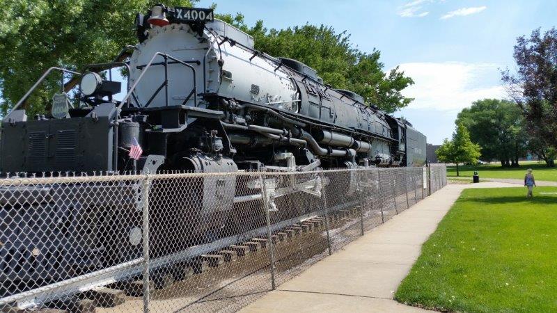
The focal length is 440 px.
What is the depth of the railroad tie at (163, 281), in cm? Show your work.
Opposite edges: (150, 278), (172, 278)
Real size ≈ 26.6 cm
Apparent size = 172 - 150 = 22 px
Depth = focal length * real size / apparent size = 440 * 26.6 / 22 = 532.0 cm
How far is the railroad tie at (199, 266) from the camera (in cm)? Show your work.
Opposite edges: (190, 268), (207, 262)
Real size ≈ 24.2 cm
Apparent size = sqrt((207 - 190)^2 + (268 - 262)^2) = 18 px
Depth = focal length * real size / apparent size = 440 * 24.2 / 18 = 591.6 cm
